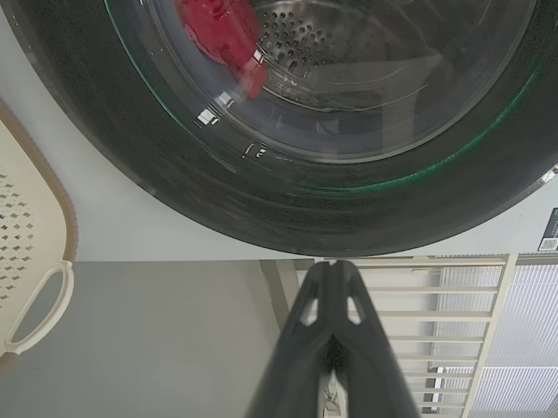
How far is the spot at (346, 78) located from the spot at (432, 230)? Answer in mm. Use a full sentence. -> The Euclidean distance from the spot at (346, 78) to the spot at (432, 230) measures 178 mm.
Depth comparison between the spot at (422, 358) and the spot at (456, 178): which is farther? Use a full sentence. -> When the spot at (422, 358) and the spot at (456, 178) are compared by camera distance, the farther is the spot at (422, 358).
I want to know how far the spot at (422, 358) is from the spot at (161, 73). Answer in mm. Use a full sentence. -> distance from the spot at (422, 358) to the spot at (161, 73) is roughly 2262 mm
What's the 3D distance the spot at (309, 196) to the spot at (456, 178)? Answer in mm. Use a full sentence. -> The estimated distance from the spot at (456, 178) to the spot at (309, 196) is 143 mm.
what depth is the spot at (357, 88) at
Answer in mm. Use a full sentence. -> In camera coordinates, the spot at (357, 88) has a depth of 404 mm.
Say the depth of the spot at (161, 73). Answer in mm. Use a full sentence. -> The spot at (161, 73) is at a depth of 369 mm.
